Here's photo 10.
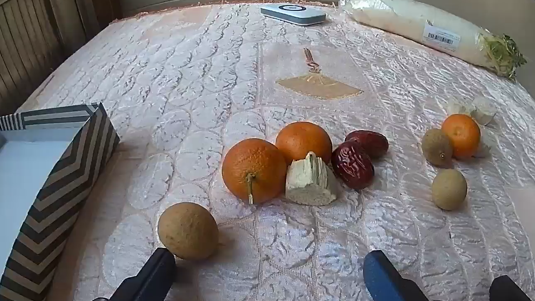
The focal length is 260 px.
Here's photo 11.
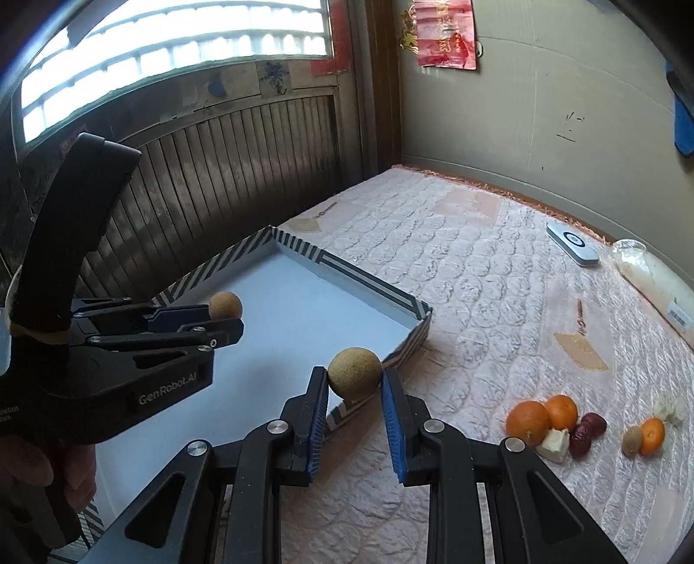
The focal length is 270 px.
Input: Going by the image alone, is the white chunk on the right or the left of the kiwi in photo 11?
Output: right
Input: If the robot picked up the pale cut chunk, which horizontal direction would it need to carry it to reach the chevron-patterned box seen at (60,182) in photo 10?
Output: left
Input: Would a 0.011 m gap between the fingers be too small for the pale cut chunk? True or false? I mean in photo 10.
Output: true
